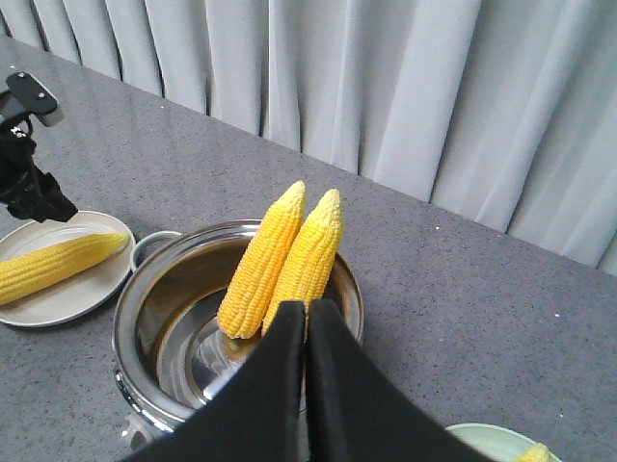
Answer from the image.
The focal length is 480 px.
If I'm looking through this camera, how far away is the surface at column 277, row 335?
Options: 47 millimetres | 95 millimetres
95 millimetres
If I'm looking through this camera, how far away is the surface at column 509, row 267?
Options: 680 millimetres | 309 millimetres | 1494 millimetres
680 millimetres
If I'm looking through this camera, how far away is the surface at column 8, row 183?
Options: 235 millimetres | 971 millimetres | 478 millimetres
478 millimetres
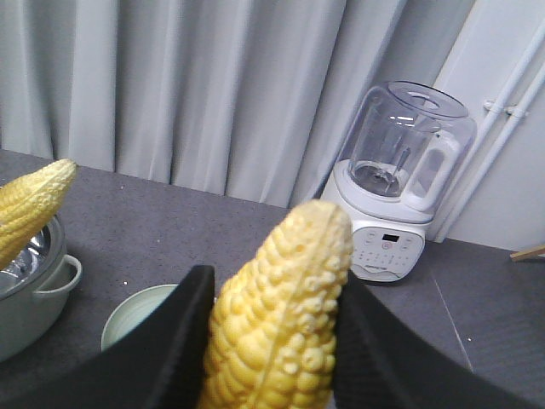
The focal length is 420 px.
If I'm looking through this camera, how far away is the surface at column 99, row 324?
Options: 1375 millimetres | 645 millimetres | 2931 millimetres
645 millimetres
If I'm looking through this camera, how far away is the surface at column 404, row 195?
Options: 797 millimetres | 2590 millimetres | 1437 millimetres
797 millimetres
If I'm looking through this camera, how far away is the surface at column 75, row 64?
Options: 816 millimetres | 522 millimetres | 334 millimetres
816 millimetres
